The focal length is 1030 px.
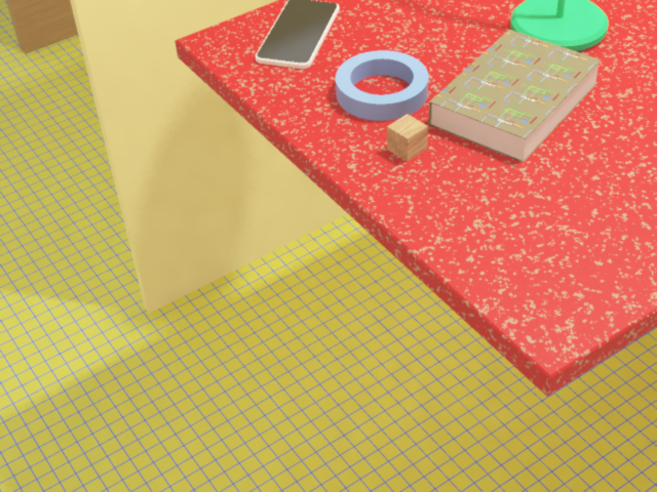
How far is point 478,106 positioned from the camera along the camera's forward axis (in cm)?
116.8

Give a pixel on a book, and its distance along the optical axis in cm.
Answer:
(514, 94), 118.1 cm

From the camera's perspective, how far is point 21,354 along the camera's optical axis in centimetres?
206.4

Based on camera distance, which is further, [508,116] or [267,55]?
[267,55]

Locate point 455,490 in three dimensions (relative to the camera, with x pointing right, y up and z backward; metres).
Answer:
(0.220, -0.425, -1.796)

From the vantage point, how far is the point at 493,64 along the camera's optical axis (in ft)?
4.03

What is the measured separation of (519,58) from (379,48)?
7.40 inches

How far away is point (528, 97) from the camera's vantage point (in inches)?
46.28

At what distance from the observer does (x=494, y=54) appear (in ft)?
4.07

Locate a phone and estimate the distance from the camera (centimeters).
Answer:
[298, 34], 133.8 centimeters

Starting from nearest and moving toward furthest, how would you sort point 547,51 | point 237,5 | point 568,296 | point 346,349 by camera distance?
point 568,296
point 547,51
point 237,5
point 346,349

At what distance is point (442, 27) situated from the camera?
135.1cm

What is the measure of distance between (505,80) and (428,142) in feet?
0.40

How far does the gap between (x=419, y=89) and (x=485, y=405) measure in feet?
2.88

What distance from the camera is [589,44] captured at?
1291 mm

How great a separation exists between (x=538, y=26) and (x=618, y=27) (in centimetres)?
11.1

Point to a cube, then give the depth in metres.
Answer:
[407, 137], 1.134 metres

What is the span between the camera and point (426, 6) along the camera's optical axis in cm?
139.0

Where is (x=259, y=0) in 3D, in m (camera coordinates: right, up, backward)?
(-0.123, 0.437, -1.838)

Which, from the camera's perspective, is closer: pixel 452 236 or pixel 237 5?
pixel 452 236
